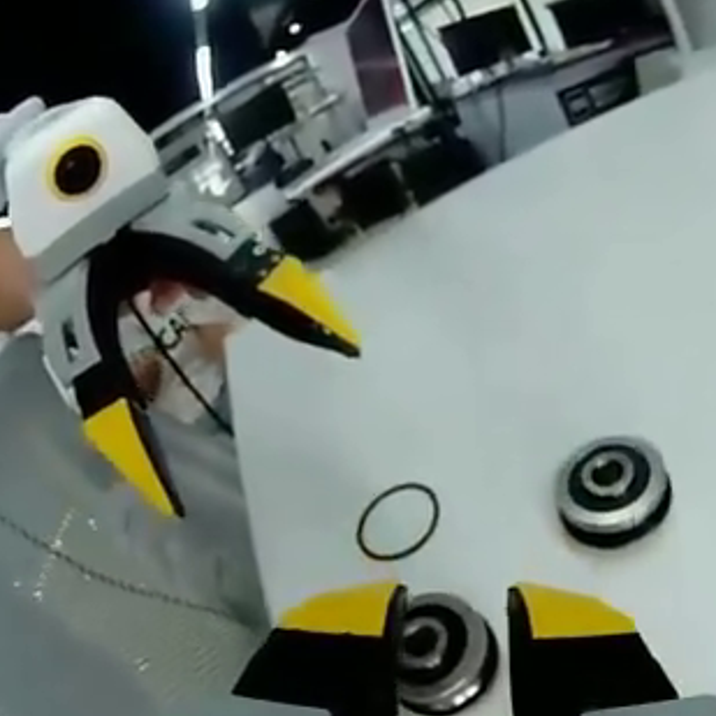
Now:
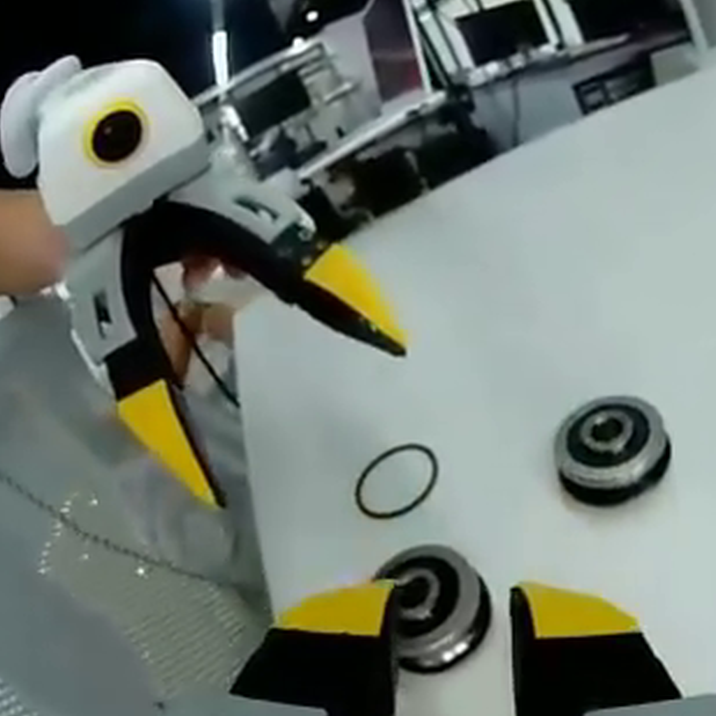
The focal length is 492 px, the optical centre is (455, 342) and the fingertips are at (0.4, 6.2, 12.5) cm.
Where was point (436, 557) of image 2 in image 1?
[443, 605]
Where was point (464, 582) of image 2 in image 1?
[471, 631]
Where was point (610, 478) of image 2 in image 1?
[613, 522]
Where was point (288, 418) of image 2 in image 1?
[284, 451]
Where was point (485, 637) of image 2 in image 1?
[493, 680]
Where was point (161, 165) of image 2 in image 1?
[121, 196]
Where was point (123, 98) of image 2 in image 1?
[83, 134]
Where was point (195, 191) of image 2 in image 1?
[155, 218]
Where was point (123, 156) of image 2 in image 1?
[85, 189]
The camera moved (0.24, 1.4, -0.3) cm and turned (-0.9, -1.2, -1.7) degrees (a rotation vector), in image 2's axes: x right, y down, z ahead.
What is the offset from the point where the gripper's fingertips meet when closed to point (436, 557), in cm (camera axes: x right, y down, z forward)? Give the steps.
Match in image 1: (443, 605)
Lens distortion: too large to triangulate
Depth: about 15.3 cm
Right of the camera: about -0.6 cm
Down from the camera: about 7.2 cm
Offset = (right, down, depth) - fingertips = (-0.6, 7.2, 15.3) - (0.4, 6.2, 12.5) = (-1.0, 1.0, 2.8) cm
Between the fingers? no
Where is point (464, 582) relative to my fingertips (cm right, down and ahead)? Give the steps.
Match in image 1: (471, 631)
Lens distortion: too large to triangulate
Depth: about 14.1 cm
Right of the camera: about 0.3 cm
Down from the camera: about 7.5 cm
Offset = (right, down, depth) - fingertips = (0.3, 7.5, 14.1) - (0.4, 6.2, 12.5) = (-0.1, 1.3, 1.6) cm
Between the fingers? no
